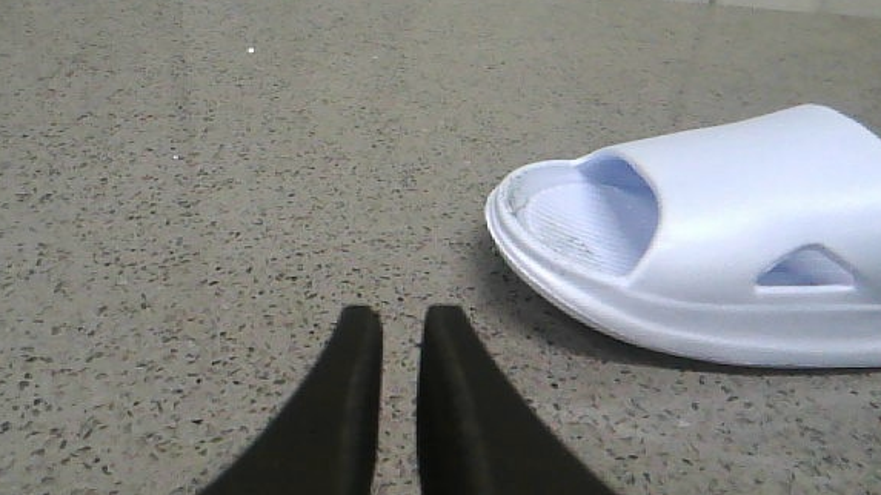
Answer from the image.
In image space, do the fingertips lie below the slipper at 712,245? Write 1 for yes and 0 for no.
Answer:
1
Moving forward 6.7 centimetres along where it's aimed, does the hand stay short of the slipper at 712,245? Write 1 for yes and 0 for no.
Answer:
1
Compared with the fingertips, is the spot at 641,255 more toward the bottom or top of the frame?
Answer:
top
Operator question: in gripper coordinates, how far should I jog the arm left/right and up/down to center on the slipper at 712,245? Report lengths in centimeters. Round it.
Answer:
9 centimetres right / 3 centimetres down
